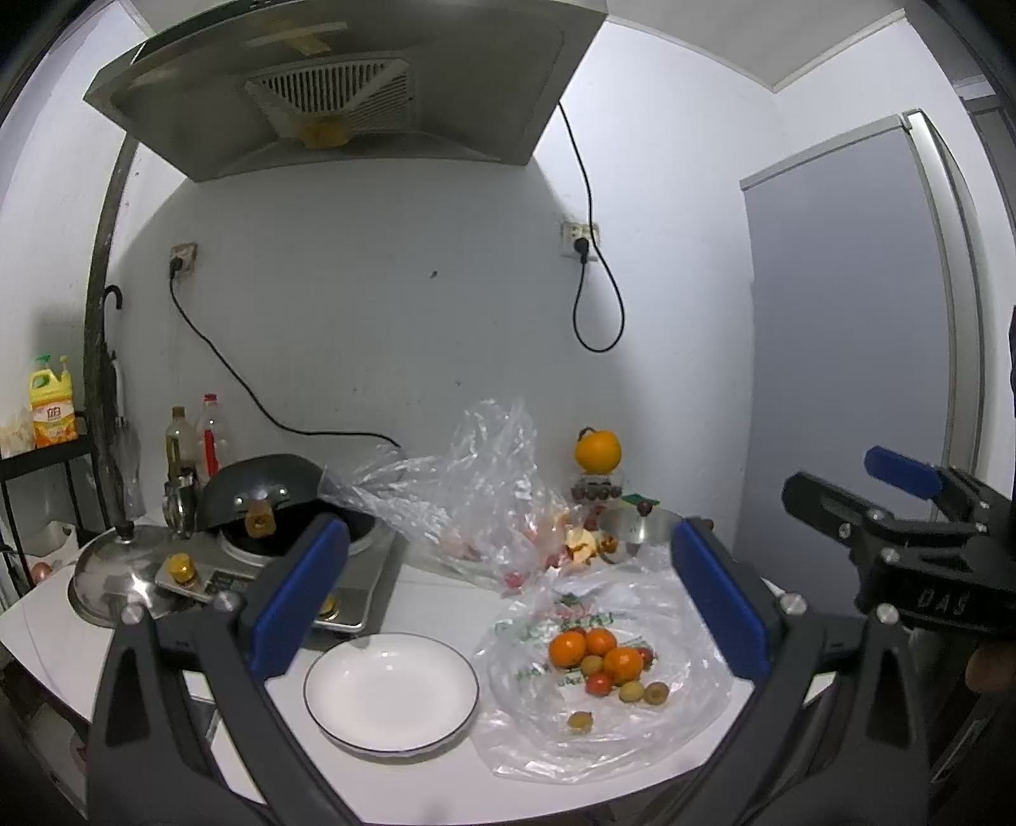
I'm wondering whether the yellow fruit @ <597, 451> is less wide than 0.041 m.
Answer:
No.
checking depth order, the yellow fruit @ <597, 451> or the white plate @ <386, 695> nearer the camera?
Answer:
white plate
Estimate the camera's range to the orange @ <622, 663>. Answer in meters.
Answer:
0.335
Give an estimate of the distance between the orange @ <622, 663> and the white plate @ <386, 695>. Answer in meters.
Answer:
0.251
